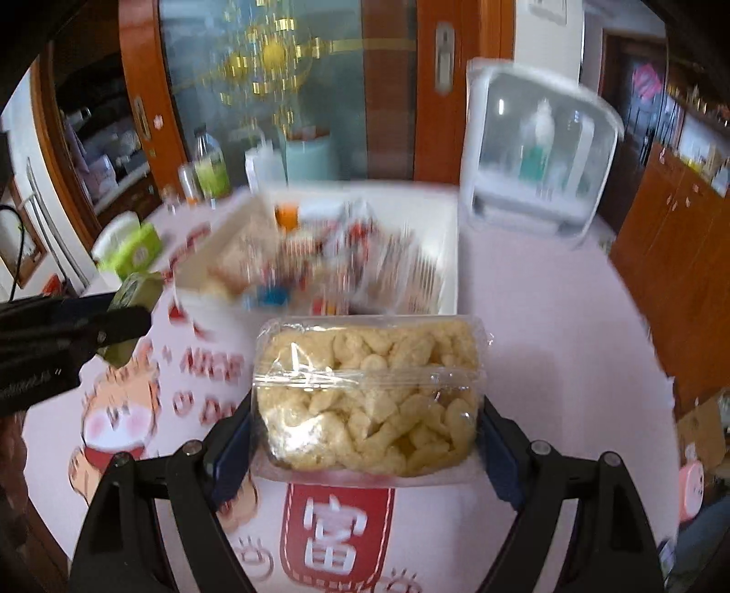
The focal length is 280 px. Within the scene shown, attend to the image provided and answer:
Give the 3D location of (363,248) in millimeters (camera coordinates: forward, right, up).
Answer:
(346, -3, 83)

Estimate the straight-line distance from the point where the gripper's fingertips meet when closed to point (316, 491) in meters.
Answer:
0.154

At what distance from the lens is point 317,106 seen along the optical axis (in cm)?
48.2

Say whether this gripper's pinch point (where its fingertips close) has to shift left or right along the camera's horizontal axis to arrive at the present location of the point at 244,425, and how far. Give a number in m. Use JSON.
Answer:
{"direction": "left", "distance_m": 0.043}

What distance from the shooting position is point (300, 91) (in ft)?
1.474

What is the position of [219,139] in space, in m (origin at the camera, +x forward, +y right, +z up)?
(0.544, -0.380, 0.451)

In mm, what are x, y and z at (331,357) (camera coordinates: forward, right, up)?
(97, -12, -15)

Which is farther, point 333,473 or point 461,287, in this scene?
point 461,287

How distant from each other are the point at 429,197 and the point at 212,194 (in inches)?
19.86

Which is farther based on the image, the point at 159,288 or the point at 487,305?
the point at 487,305

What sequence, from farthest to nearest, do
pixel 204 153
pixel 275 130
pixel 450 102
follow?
pixel 275 130
pixel 204 153
pixel 450 102

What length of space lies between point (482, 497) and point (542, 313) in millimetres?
253

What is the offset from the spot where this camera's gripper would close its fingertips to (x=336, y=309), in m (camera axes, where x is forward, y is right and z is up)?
(0.170, -0.033, 0.042)

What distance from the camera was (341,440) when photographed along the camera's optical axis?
85 millimetres

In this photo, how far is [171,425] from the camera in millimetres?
244

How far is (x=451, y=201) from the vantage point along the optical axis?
34.2 cm

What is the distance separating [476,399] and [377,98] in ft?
2.015

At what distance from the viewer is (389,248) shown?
31.6 cm

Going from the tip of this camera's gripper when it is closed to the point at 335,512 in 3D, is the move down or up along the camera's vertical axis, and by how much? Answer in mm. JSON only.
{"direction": "down", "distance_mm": 137}

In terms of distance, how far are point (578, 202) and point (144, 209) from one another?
186.0 centimetres

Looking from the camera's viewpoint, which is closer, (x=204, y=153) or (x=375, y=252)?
(x=375, y=252)

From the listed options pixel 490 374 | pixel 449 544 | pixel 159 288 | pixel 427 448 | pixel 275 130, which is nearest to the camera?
pixel 427 448

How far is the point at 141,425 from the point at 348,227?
1.250 ft

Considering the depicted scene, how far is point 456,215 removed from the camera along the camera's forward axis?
31.9 centimetres

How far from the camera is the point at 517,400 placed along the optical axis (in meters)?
0.256

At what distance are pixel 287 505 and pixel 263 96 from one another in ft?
2.393

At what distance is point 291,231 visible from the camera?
16.48 inches
